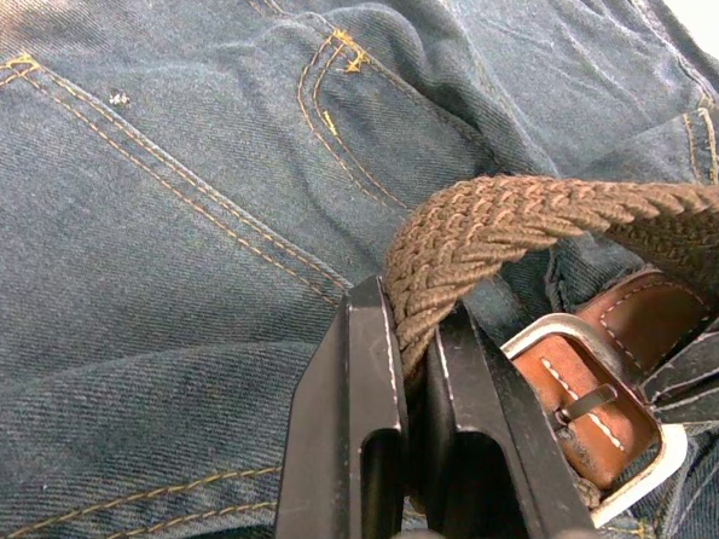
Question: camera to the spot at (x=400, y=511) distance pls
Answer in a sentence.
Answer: The spot at (x=400, y=511) sits about 6.6 cm away.

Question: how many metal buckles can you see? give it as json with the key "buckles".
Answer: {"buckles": 1}

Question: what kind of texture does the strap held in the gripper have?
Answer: it has a braided, woven texture.

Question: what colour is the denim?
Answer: the denim is blue.

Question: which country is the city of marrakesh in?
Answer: marrakesh is in morocco.

